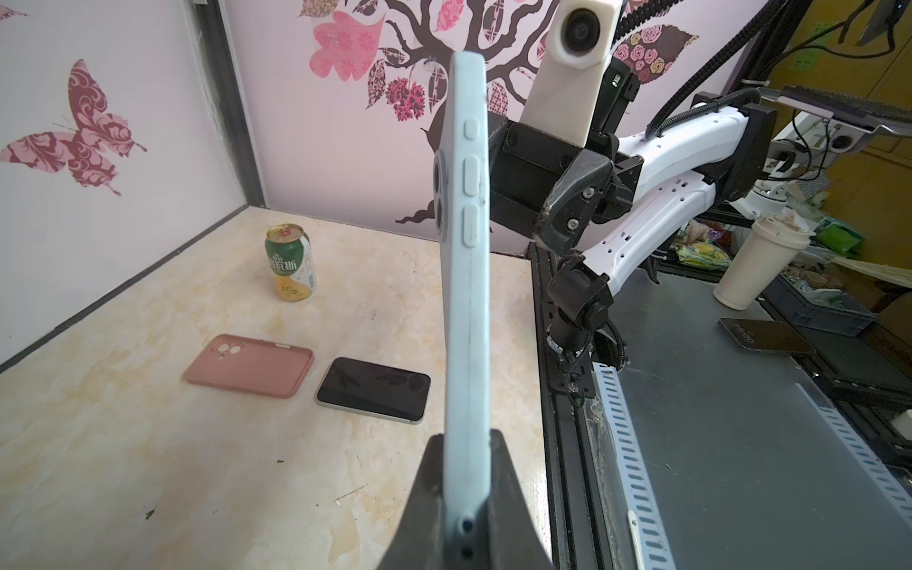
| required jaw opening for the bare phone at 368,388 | 69 mm |
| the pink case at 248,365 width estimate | 79 mm |
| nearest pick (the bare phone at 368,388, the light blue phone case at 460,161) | The light blue phone case |
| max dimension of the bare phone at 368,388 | 147 mm |
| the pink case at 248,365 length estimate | 157 mm |
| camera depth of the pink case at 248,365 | 458 mm |
